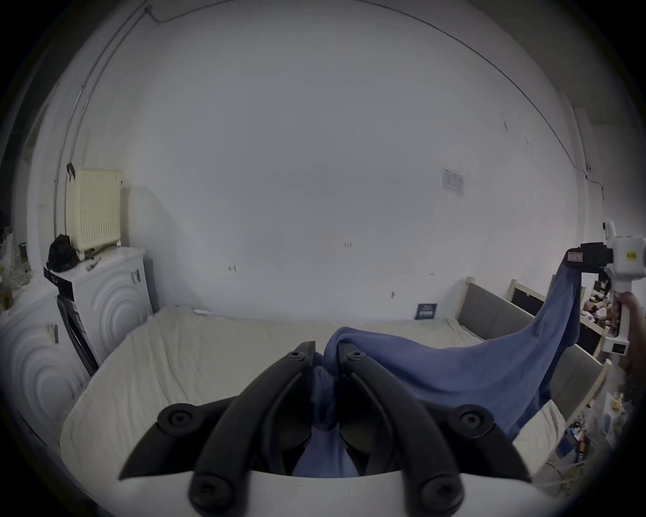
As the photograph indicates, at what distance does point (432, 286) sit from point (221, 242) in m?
1.372

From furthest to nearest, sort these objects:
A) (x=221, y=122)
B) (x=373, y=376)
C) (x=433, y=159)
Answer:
(x=433, y=159)
(x=221, y=122)
(x=373, y=376)

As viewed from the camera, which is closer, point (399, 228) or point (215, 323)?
point (215, 323)

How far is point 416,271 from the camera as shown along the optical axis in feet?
3.743

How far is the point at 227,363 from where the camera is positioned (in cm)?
64.1

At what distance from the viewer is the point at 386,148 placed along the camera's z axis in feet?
3.107

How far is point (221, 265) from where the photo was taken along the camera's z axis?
1.018 m

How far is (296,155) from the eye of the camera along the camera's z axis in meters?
0.918

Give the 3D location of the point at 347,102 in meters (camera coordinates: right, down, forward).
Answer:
(0.136, -0.901, 0.857)

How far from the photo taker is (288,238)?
102.0cm

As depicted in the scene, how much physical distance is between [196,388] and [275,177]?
40.07 inches

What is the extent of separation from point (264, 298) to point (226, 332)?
313mm

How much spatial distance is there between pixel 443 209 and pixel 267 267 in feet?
3.781

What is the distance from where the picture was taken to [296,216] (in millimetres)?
997

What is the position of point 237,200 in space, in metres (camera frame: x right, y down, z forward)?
(-0.467, -0.320, 0.944)

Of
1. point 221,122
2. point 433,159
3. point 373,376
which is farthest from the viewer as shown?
point 433,159

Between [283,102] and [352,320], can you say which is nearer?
[283,102]

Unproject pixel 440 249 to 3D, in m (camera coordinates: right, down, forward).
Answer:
(0.781, -0.067, 1.123)

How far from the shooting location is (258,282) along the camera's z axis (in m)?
1.060

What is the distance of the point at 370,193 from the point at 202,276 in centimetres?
111.0

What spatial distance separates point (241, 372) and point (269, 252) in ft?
2.071

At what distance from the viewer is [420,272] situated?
1.146 meters
